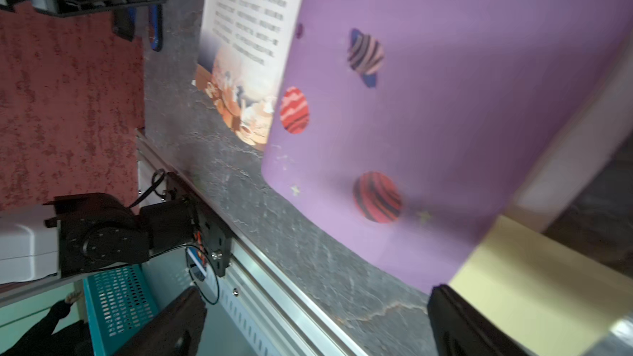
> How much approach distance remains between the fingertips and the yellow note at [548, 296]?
roughly 15 mm
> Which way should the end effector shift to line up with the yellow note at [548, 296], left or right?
right
